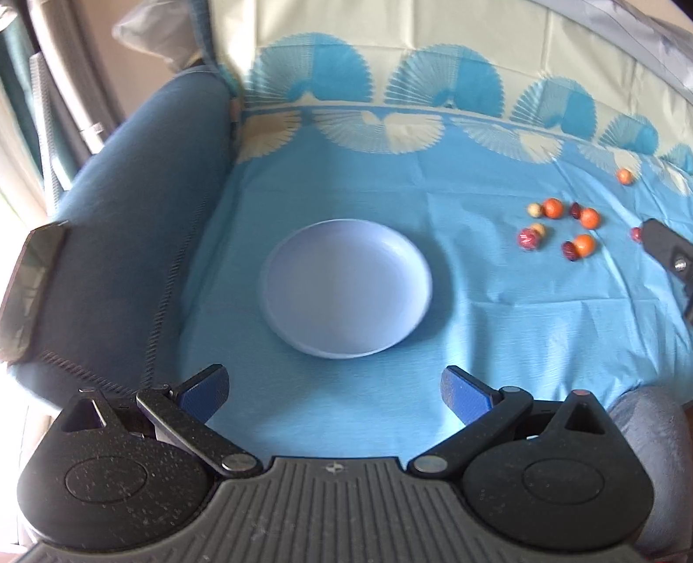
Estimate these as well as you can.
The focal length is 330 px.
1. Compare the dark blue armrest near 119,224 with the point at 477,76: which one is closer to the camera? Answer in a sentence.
The dark blue armrest near 119,224 is closer to the camera.
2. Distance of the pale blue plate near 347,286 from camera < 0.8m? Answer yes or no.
Yes.
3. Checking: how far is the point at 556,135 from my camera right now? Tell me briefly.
About 0.610m.
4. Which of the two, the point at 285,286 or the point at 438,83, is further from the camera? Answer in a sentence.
The point at 438,83 lies farther out.
